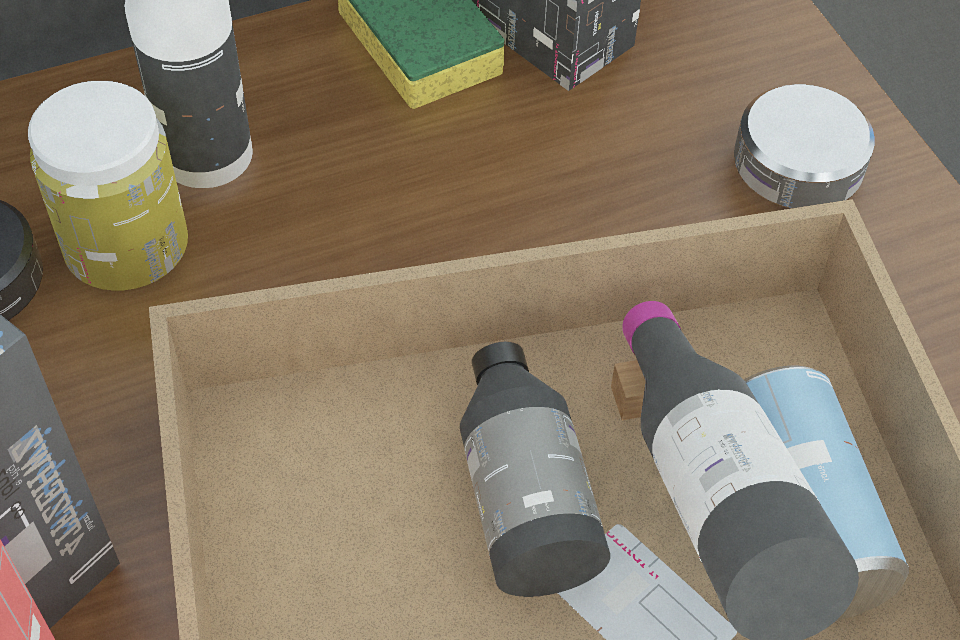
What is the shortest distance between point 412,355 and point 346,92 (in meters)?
0.22

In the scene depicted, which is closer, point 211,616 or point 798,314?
point 211,616

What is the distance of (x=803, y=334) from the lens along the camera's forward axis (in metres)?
0.85

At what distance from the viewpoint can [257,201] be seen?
90.7cm

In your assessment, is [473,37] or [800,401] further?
[473,37]

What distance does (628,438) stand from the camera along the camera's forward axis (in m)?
0.81

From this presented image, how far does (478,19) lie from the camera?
96.3 cm

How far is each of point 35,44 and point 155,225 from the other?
25.4cm

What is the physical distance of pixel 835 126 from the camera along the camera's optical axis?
0.91 m

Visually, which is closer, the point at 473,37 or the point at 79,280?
the point at 79,280

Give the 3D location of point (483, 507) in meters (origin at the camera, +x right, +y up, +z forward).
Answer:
(0.002, -0.096, 0.733)

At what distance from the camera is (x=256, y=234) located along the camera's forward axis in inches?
35.10

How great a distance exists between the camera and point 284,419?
0.81 m

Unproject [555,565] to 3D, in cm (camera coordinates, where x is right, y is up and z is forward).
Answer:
(3.8, -12.4, 72.0)

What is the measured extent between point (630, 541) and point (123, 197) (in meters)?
0.34

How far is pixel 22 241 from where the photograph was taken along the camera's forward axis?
840 mm

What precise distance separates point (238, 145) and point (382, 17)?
0.466 feet
